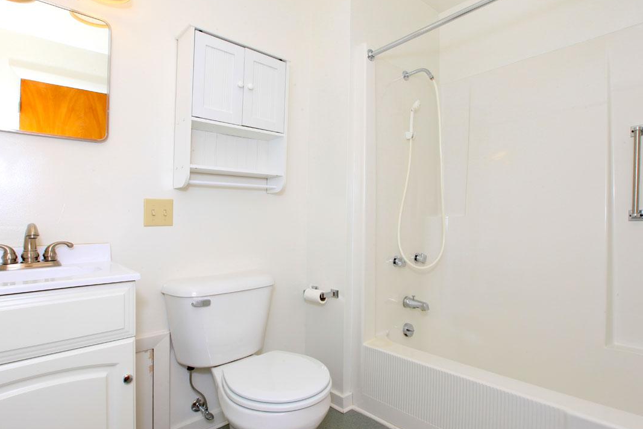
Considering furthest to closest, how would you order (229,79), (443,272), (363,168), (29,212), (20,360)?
(443,272) > (363,168) > (229,79) > (29,212) > (20,360)

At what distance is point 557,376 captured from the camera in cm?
176

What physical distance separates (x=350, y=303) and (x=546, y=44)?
1.71 meters

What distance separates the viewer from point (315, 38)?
2.02 m

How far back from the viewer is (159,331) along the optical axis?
1484 mm

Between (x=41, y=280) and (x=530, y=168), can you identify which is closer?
(x=41, y=280)

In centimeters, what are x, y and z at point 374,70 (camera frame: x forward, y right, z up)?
(187, 28, 75)

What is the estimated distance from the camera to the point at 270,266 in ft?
6.13

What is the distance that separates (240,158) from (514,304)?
5.30 ft

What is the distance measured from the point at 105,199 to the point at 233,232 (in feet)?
1.82

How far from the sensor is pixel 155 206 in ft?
4.87

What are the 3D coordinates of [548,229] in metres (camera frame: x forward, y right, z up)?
(1.84, 1.15, -0.08)

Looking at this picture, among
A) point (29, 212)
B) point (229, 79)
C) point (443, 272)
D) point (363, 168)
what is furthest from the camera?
point (443, 272)

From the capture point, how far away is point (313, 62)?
6.67ft

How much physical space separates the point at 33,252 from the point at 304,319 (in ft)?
4.21

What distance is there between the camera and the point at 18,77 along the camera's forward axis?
1189mm

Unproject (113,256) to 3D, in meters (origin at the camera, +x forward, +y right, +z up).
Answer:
(1.38, -0.80, -0.16)

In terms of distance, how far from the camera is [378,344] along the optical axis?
177 cm

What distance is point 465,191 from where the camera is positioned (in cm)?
214

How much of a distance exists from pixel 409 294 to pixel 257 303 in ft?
3.07

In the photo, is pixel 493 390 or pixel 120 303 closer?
pixel 120 303

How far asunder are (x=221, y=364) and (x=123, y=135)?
3.26ft

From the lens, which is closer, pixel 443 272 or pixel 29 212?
pixel 29 212
